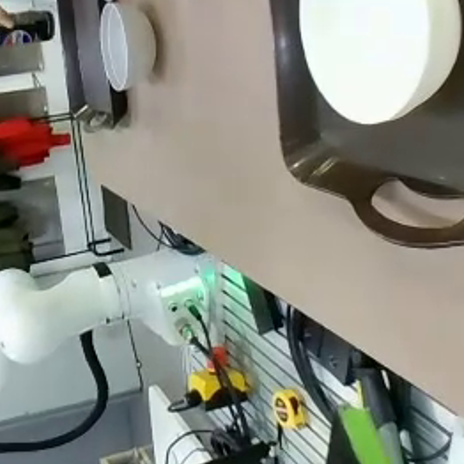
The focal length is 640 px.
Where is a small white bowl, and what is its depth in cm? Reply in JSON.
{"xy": [128, 46], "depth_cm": 73.9}
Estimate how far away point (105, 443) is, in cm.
531.5
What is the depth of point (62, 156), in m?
4.529
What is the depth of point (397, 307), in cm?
43.0
